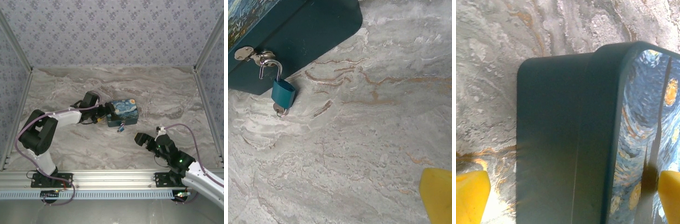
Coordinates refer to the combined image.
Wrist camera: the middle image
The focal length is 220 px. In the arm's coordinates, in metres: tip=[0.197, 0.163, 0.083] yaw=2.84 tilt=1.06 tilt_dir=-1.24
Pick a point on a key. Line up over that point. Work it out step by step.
Key: at (280, 111)
Where the gripper would land: (392, 177)
Gap right in the image ≈ -0.115 m
Gap up in the image ≈ 0.069 m
Image right, in the arm's axes = (cos(yaw), sin(yaw)) = (cos(2.84), sin(2.84)) = (-0.955, 0.297)
Image up, in the arm's axes = (-sin(yaw), cos(yaw)) = (-0.297, -0.955)
Move = gap right × image right + gap up × image up = -0.115 × (-0.955, 0.297) + 0.069 × (-0.297, -0.955) = (0.089, -0.100) m
New position = tip + move = (0.197, 0.163) + (0.089, -0.100) = (0.286, 0.063) m
Length of the move = √(0.089² + (-0.100)²) = 0.134 m
Lined up before moving (within 0.02 m)? 0.134 ≥ 0.02, so no
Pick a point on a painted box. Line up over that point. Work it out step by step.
Painted box: at (299, 22)
Where the gripper would land: (392, 177)
Gap right in the image ≈ -0.029 m
Gap up in the image ≈ 0.110 m
Image right, in the arm's axes = (cos(yaw), sin(yaw)) = (cos(2.84), sin(2.84)) = (-0.955, 0.297)
Image up, in the arm's axes = (-sin(yaw), cos(yaw)) = (-0.297, -0.955)
Move = gap right × image right + gap up × image up = -0.029 × (-0.955, 0.297) + 0.110 × (-0.297, -0.955) = (-0.005, -0.114) m
New position = tip + move = (0.197, 0.163) + (-0.005, -0.114) = (0.192, 0.049) m
Length of the move = √((-0.005)² + (-0.114)²) = 0.114 m
Lined up before moving (within 0.02 m)? 0.114 ≥ 0.02, so no
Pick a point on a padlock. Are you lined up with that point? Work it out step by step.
Padlock: at (284, 92)
Where the gripper would land: (392, 177)
Gap right in the image ≈ -0.089 m
Gap up in the image ≈ 0.079 m
Image right, in the arm's axes = (cos(yaw), sin(yaw)) = (cos(2.84), sin(2.84)) = (-0.955, 0.297)
Image up, in the arm's axes = (-sin(yaw), cos(yaw)) = (-0.297, -0.955)
Move = gap right × image right + gap up × image up = -0.089 × (-0.955, 0.297) + 0.079 × (-0.297, -0.955) = (0.062, -0.102) m
New position = tip + move = (0.197, 0.163) + (0.062, -0.102) = (0.259, 0.061) m
Length of the move = √(0.062² + (-0.102)²) = 0.119 m
Lined up (within 0.02 m)? 0.119 ≥ 0.02, so no
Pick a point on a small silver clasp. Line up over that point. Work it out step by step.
Small silver clasp: at (247, 53)
Where the gripper would land: (392, 177)
Gap right in the image ≈ -0.080 m
Gap up in the image ≈ 0.101 m
Image right, in the arm's axes = (cos(yaw), sin(yaw)) = (cos(2.84), sin(2.84)) = (-0.955, 0.297)
Image up, in the arm's axes = (-sin(yaw), cos(yaw)) = (-0.297, -0.955)
Move = gap right × image right + gap up × image up = -0.080 × (-0.955, 0.297) + 0.101 × (-0.297, -0.955) = (0.046, -0.120) m
New position = tip + move = (0.197, 0.163) + (0.046, -0.120) = (0.243, 0.043) m
Length of the move = √(0.046² + (-0.120)²) = 0.129 m
Lined up before moving (within 0.02 m)? 0.129 ≥ 0.02, so no
